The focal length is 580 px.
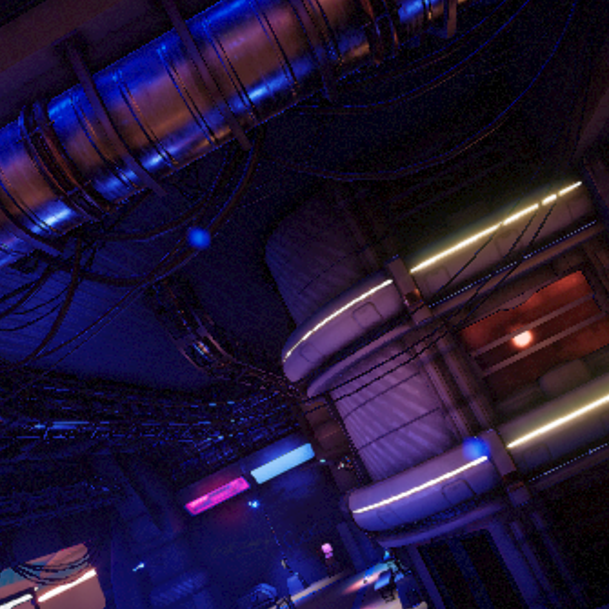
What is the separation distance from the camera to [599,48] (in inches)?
403

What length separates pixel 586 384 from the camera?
13.1m

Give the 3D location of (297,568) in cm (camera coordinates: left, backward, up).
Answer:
(42, -3609, -1674)

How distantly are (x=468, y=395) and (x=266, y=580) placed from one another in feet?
91.1

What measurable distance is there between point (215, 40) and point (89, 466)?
107 feet

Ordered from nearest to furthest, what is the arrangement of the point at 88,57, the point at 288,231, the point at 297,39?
1. the point at 297,39
2. the point at 88,57
3. the point at 288,231

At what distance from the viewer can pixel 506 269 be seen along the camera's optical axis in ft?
46.3

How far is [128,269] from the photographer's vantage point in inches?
633

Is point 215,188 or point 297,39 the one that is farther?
point 215,188

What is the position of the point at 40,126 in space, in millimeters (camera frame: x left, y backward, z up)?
(3668, -8337, 2463)

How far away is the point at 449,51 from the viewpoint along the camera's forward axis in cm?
932

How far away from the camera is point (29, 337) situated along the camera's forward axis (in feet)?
56.1

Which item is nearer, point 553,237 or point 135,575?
point 553,237

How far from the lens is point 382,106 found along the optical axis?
9.19 m

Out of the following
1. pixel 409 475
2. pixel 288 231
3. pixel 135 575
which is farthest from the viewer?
pixel 135 575

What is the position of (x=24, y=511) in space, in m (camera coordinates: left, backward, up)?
(12.36, -25.68, -9.24)

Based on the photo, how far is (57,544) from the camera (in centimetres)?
3237

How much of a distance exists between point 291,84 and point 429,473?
9.22 m

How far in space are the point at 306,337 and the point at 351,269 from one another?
7.17 ft

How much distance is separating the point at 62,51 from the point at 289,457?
31.6m

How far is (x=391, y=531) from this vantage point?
15.1m

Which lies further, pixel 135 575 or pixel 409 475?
pixel 135 575

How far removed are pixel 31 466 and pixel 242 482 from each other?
506 inches
